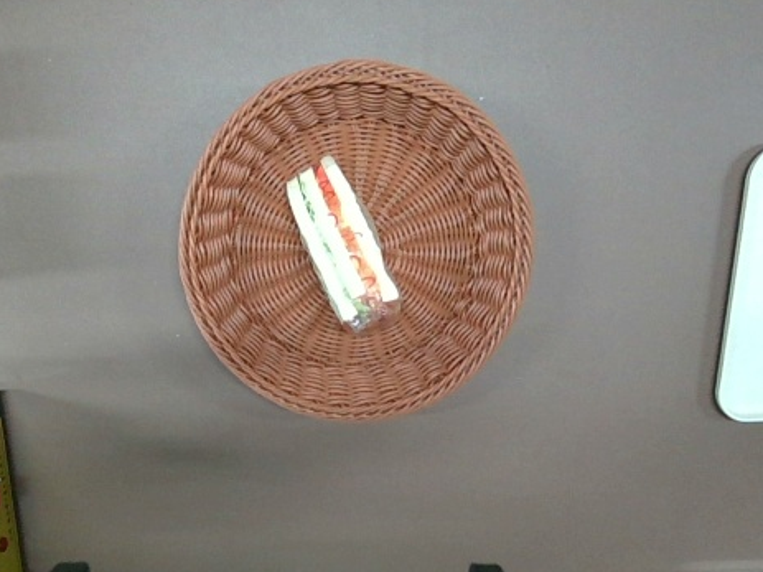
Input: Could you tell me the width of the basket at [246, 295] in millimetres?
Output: 291 mm.
